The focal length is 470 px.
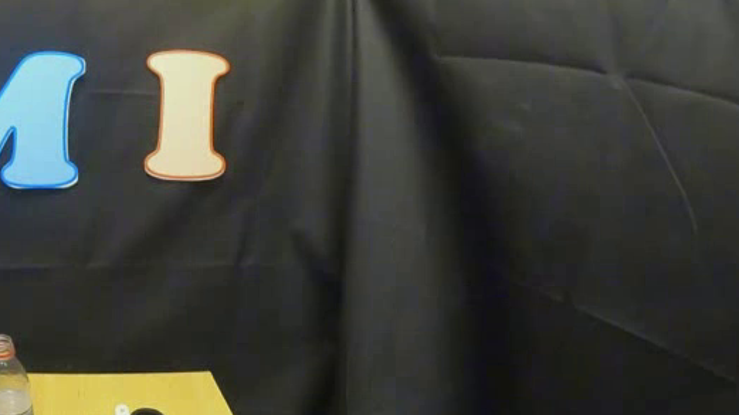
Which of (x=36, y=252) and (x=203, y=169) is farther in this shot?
(x=203, y=169)

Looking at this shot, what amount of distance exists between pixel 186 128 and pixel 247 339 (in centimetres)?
51.2

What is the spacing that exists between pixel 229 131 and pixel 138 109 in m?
0.183

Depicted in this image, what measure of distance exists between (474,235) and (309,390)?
55.3 cm

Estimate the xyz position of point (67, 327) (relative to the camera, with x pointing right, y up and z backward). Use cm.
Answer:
(-55.7, -25.3, -68.3)

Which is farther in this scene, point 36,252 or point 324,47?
point 324,47

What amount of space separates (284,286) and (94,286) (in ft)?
1.274

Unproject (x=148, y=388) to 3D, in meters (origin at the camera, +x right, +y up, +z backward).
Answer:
(-0.356, -0.348, -0.638)

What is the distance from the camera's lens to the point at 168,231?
79.6 centimetres

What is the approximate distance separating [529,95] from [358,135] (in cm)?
33.8

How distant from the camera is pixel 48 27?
2.036ft

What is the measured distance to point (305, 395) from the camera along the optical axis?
0.934m

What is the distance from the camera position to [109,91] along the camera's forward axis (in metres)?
0.709

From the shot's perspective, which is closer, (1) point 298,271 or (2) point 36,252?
(2) point 36,252

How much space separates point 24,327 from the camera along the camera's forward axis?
0.631 metres

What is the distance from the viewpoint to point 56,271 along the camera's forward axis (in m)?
0.669

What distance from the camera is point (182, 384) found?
68.5cm

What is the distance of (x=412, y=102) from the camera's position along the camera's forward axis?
0.790 m

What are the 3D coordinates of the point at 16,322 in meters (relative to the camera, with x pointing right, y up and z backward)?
(-0.637, -0.231, -0.621)

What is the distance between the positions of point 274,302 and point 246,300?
6.0 cm

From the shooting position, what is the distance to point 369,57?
0.856 m
